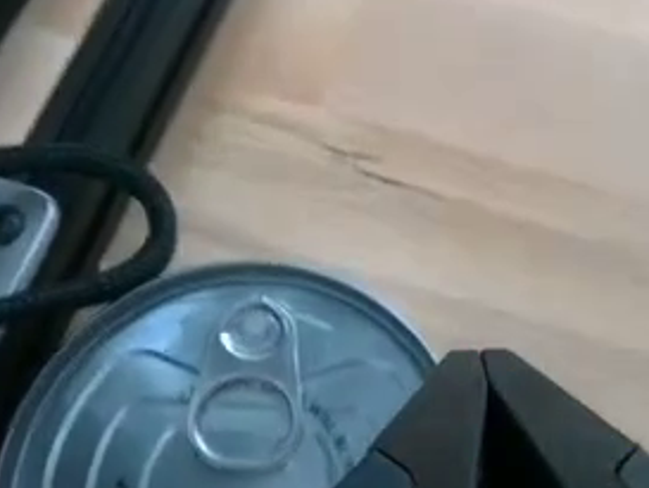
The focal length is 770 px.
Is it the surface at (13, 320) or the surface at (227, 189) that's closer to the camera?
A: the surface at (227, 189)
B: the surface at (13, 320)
B
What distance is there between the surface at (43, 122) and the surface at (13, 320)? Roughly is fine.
2 inches.
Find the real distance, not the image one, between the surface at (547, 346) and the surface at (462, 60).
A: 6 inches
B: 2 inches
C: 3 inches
C
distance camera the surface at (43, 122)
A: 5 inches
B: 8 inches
B
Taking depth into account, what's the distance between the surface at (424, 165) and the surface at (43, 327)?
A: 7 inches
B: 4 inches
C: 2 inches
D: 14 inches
B
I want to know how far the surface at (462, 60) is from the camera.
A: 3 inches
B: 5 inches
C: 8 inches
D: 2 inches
C
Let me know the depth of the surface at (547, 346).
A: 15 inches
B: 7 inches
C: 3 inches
B
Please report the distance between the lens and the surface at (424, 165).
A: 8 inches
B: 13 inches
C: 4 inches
A
